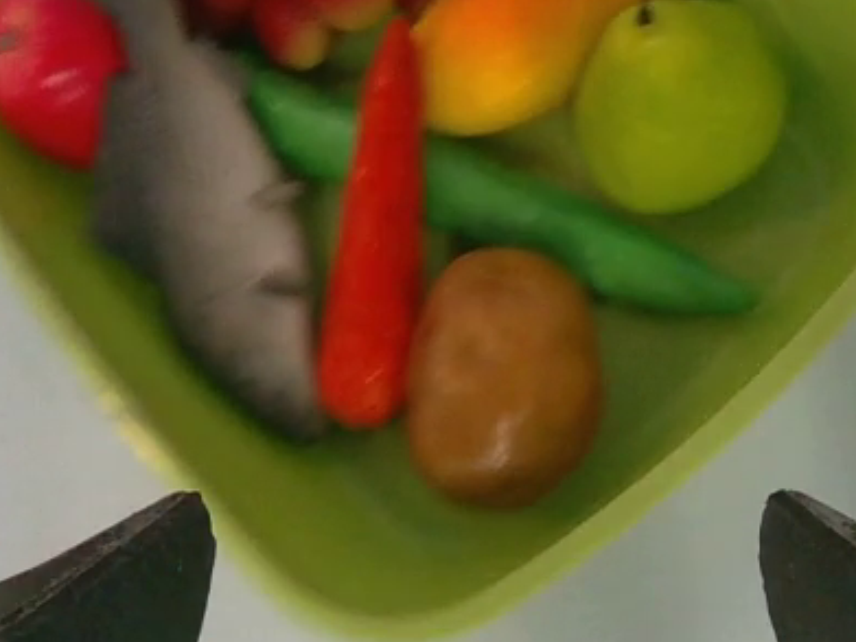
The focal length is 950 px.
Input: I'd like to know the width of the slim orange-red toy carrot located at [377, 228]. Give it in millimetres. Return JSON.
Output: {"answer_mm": 30}
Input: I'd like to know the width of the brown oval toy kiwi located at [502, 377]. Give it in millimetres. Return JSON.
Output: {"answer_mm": 65}
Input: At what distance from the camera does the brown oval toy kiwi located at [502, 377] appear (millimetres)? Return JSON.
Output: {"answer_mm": 302}
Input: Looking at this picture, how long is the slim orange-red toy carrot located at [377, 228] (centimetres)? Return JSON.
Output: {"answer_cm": 14.7}
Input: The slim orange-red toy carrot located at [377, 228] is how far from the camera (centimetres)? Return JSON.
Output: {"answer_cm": 33.9}
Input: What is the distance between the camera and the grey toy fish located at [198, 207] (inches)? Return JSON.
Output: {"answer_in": 13.9}
